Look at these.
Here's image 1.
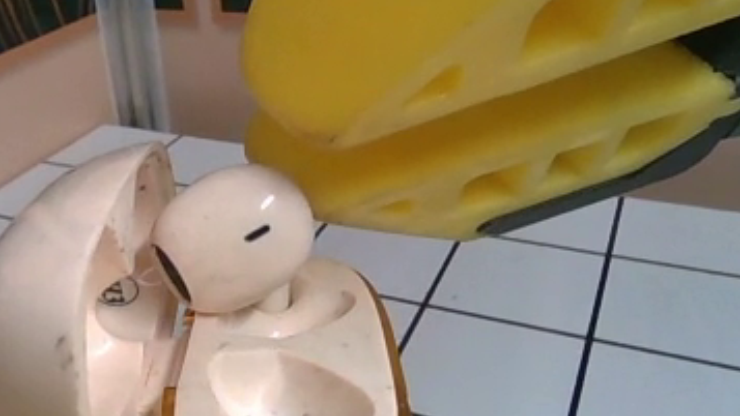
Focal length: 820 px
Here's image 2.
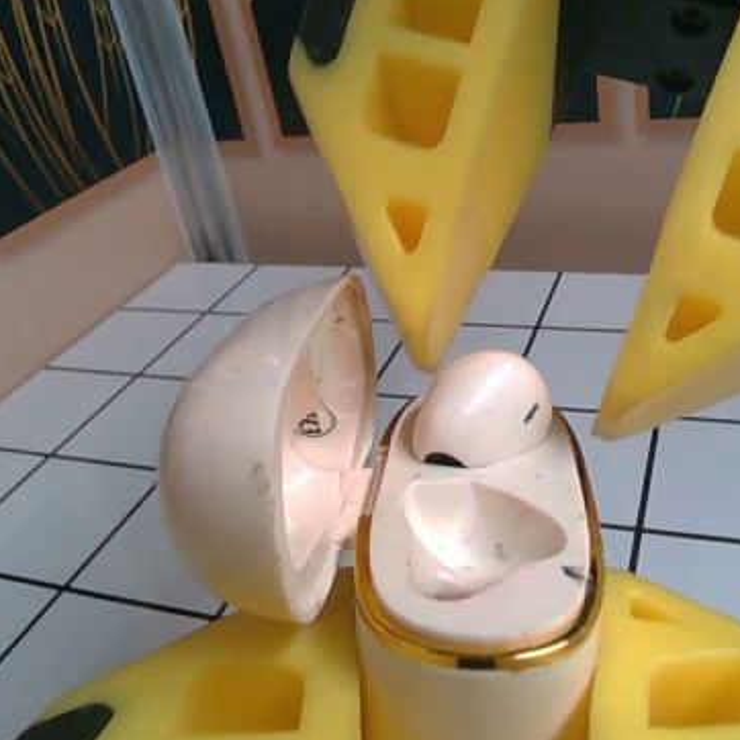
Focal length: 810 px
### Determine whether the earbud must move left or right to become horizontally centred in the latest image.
left

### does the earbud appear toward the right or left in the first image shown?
left

